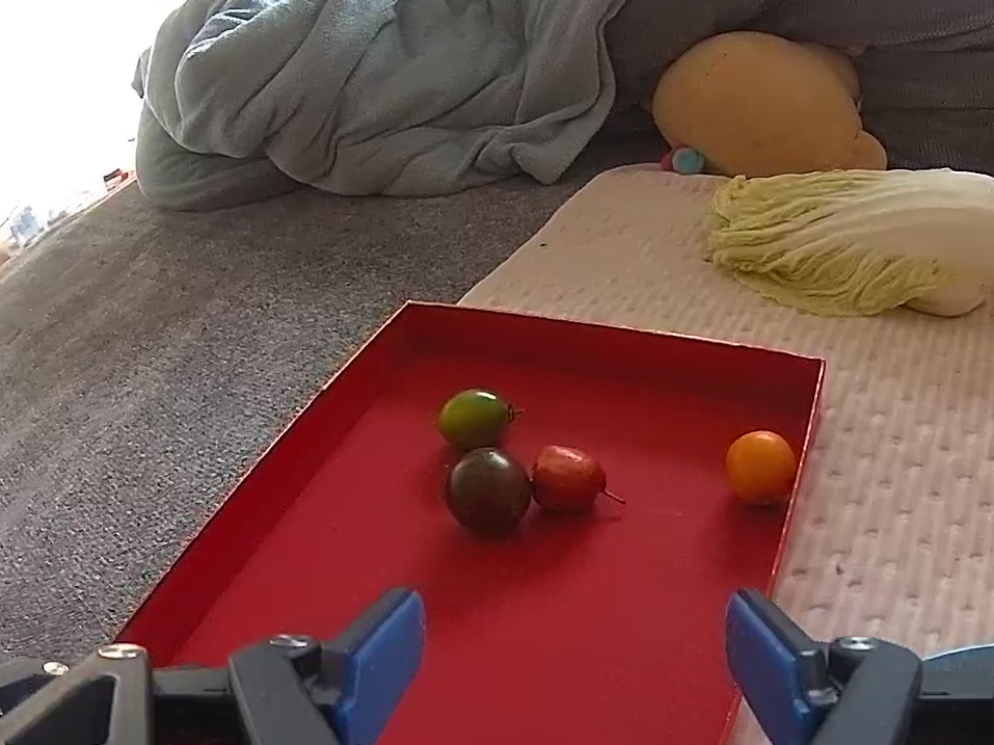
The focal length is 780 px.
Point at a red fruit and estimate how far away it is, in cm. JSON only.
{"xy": [567, 477], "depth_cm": 33.8}
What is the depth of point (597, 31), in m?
0.583
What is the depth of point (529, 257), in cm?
53.5
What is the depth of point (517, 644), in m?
0.303
